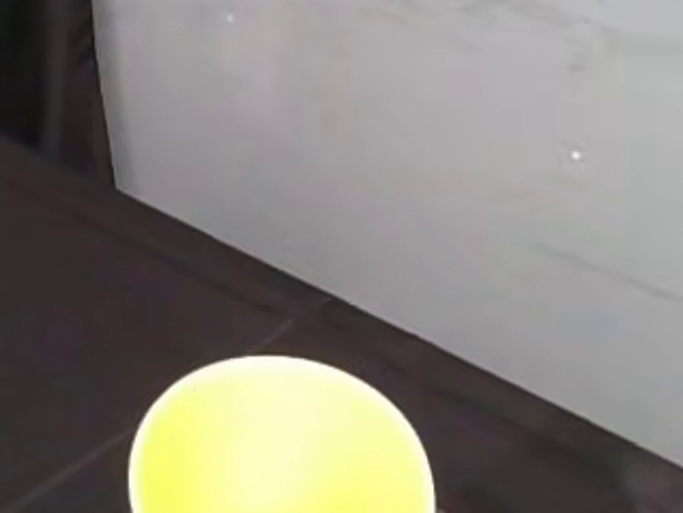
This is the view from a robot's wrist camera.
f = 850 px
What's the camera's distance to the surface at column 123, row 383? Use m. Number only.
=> 0.47
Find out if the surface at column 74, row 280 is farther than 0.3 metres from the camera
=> yes
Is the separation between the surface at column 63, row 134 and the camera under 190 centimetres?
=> yes
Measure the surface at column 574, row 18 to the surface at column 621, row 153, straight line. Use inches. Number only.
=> 4
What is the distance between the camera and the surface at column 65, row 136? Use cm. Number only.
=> 101
